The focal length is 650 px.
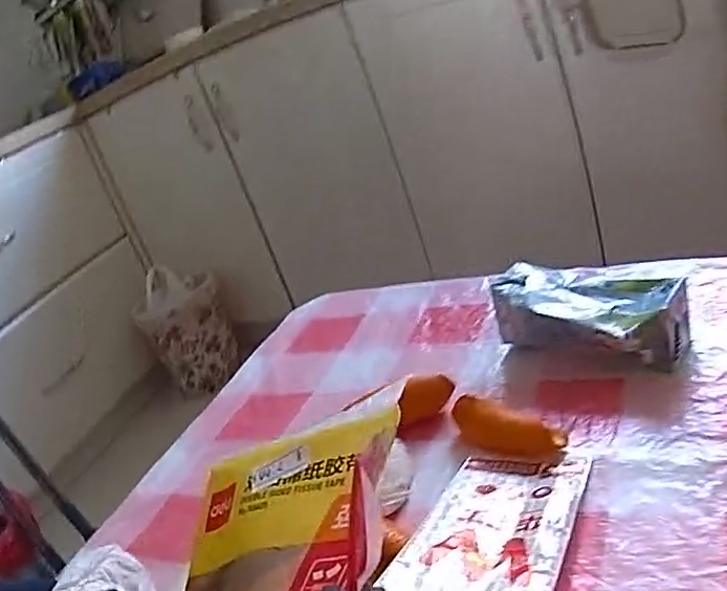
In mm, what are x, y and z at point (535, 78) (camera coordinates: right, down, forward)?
(311, -415, 1122)

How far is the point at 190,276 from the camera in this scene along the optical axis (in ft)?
5.357

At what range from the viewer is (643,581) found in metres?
0.231

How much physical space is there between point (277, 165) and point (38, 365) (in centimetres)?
69.3

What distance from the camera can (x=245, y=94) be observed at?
4.417 feet

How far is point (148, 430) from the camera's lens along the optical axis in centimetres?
147.6

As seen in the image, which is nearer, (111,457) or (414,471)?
(414,471)

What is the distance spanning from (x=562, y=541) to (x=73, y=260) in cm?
146.1

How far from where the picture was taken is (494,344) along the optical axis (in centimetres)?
45.0

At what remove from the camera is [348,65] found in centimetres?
124.6

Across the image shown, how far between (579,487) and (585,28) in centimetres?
98.6

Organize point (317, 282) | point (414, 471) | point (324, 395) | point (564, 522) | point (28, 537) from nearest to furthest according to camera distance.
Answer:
point (564, 522) → point (414, 471) → point (324, 395) → point (28, 537) → point (317, 282)

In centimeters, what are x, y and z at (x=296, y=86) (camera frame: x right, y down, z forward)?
(-13.4, -44.4, 130.2)

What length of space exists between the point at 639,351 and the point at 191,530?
289 millimetres

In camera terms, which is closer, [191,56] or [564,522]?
[564,522]

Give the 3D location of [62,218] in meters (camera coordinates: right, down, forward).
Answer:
(-0.721, -0.218, 1.448)

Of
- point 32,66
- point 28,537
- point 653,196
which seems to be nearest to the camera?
point 28,537

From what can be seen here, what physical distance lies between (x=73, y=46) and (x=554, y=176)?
152.4cm

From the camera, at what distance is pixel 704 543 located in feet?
0.777

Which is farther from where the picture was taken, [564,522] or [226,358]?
[226,358]

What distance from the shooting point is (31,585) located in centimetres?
31.4

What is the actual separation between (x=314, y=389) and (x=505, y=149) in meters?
0.878

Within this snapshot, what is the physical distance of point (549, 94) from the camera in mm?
1124
